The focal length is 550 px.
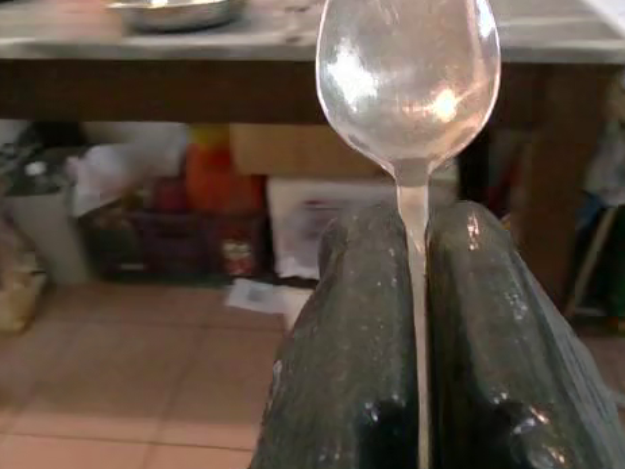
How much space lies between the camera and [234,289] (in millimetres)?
1284

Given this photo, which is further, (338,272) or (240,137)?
(240,137)

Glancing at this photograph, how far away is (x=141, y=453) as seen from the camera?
97.9 cm

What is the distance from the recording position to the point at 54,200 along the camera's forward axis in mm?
1209

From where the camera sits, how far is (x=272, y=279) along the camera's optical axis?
1289mm

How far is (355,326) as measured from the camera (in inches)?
2.50

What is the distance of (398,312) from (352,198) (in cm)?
102.6

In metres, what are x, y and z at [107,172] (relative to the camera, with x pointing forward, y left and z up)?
(1.235, 0.451, 0.139)

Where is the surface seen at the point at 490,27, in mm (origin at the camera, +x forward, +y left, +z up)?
(116, -40, 46)

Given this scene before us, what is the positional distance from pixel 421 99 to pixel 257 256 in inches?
45.79

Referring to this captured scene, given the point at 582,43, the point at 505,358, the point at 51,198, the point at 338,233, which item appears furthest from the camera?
the point at 51,198

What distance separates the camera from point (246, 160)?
112.9 cm

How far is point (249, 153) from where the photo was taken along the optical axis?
111.7 centimetres

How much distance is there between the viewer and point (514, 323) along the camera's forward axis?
62 millimetres

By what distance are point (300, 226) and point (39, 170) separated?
0.62m

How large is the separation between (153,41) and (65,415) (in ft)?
2.61

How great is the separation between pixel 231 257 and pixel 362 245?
3.977 feet

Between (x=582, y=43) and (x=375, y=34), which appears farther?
(x=582, y=43)

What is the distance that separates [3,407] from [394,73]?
1.19m

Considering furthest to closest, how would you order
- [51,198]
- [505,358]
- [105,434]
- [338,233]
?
[51,198], [105,434], [338,233], [505,358]

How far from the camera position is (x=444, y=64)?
4.42 inches

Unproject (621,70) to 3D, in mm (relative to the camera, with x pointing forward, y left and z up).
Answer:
(476, -289, 153)
